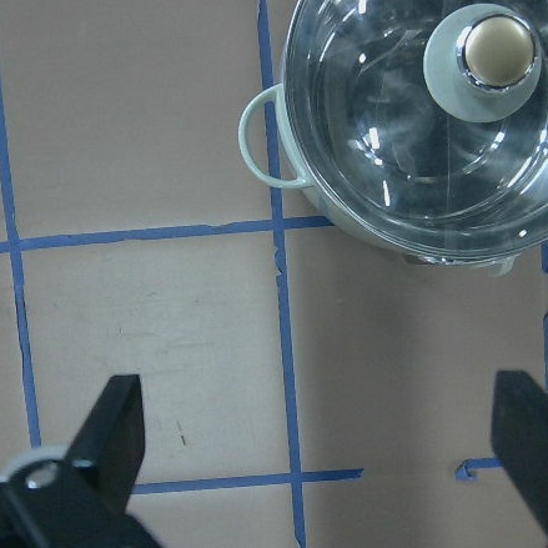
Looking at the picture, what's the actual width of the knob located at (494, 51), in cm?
3.7
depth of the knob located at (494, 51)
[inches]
12.4
